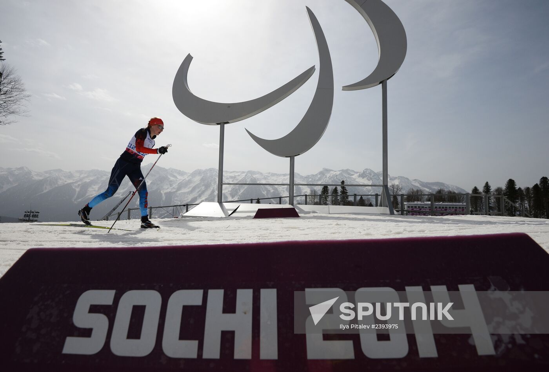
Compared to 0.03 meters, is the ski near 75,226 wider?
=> Yes
